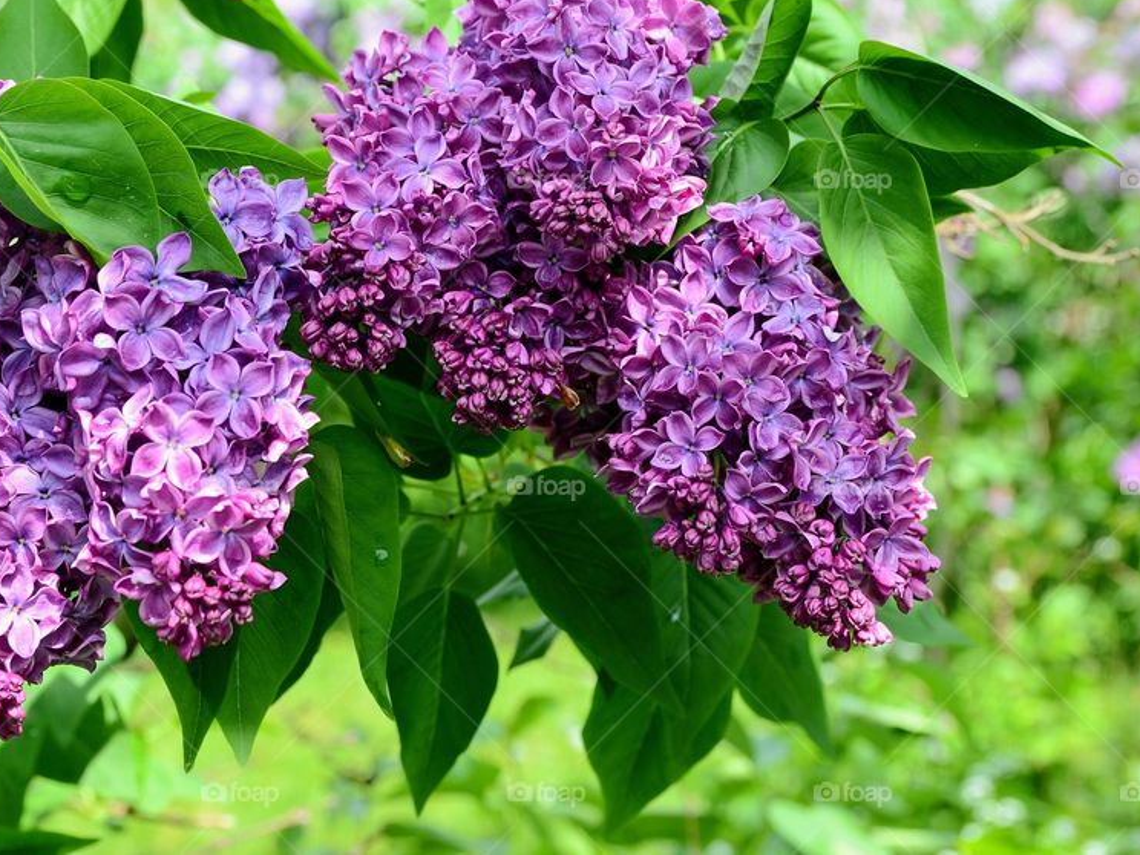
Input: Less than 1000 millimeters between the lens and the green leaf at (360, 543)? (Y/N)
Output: Y
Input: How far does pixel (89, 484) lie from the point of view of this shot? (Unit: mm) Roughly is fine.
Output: Approx. 494 millimeters
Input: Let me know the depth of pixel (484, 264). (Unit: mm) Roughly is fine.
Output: Approx. 535 millimeters
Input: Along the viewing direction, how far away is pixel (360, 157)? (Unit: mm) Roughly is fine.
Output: Approx. 537 millimeters
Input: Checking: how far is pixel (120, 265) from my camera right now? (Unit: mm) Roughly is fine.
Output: Approx. 508 millimeters
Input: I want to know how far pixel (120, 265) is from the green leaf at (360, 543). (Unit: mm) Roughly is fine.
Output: Approx. 88 millimeters
